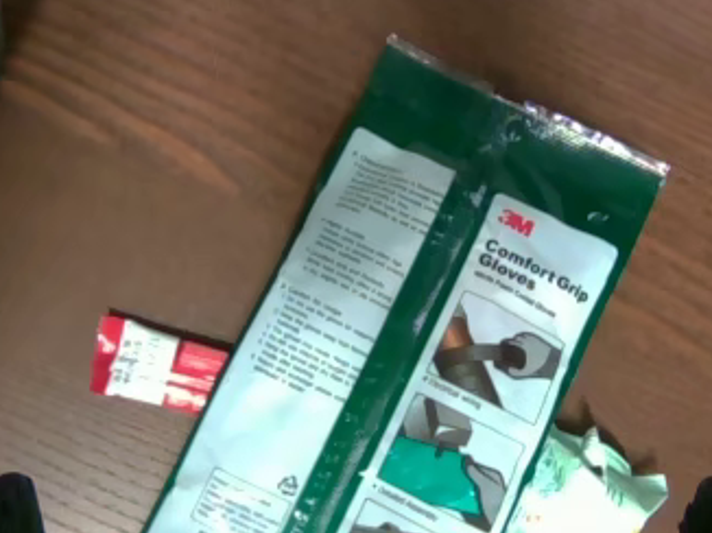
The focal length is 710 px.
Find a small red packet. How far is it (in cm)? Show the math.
Position in the image: (160, 363)
Opposite edges: (150, 402), (166, 327)
Span in pixels = sqrt((166 - 150)**2 + (402 - 327)**2) = 77 px
True span ~ 3.3 cm
Depth = focal length * true span / span in pixels = 710 * 3.3 / 77 = 30.4 cm
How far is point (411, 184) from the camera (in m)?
0.31
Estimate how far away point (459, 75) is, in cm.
32.9
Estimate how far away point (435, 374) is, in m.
0.30
